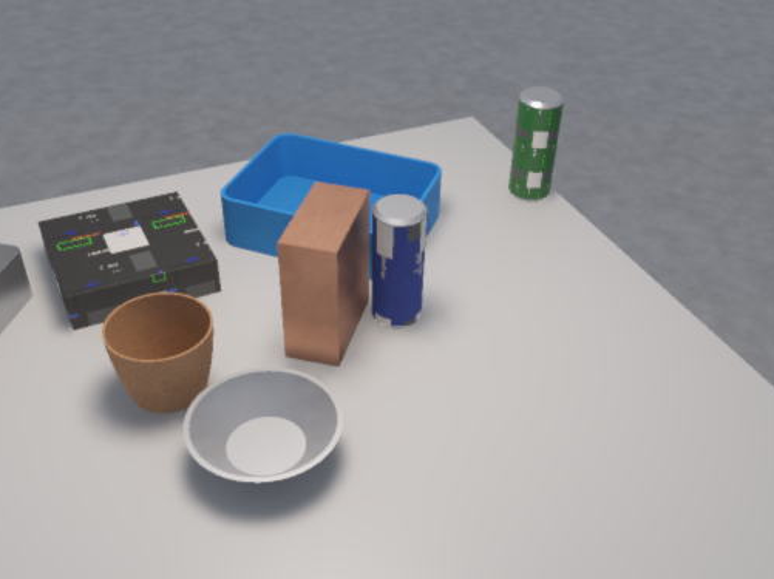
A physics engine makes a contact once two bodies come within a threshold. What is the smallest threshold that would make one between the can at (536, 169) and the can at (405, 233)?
0.251 metres
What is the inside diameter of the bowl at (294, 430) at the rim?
0.126 metres
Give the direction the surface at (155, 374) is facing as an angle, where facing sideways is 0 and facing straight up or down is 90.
6 deg
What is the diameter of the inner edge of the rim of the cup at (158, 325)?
0.092 metres
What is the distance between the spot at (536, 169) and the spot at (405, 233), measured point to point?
0.310 metres
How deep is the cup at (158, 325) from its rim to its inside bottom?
0.072 metres
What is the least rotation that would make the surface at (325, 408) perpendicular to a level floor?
41 deg
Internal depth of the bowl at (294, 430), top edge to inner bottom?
0.031 metres
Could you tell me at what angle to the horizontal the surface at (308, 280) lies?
90 deg
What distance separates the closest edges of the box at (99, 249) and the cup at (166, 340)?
0.074 metres
